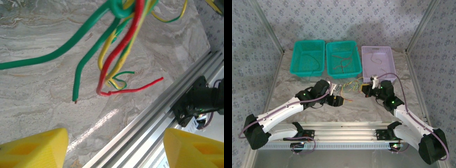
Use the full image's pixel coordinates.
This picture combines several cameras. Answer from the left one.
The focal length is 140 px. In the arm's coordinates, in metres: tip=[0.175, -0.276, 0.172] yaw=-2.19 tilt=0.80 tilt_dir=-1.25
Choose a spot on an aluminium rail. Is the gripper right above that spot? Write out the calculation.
Aluminium rail: at (164, 108)
Where the gripper would land: (65, 119)
Gap right in the picture ≈ 0.248 m
Gap up in the picture ≈ 0.019 m
Picture right, in the arm's axes = (cos(yaw), sin(yaw)) = (cos(-2.19), sin(-2.19)) = (-0.580, -0.814)
Picture up, in the arm's axes = (-sin(yaw), cos(yaw)) = (0.814, -0.580)
Move = gap right · picture right + gap up · picture up = 0.248 · (-0.580, -0.814) + 0.019 · (0.814, -0.580) = (-0.128, -0.213) m
Goal = tip + move = (0.175, -0.276) + (-0.128, -0.213) = (0.047, -0.489) m
Distance to move = √((-0.128)² + (-0.213)²) = 0.249 m
Lined up (within 0.02 m)? 0.249 ≥ 0.02, so no
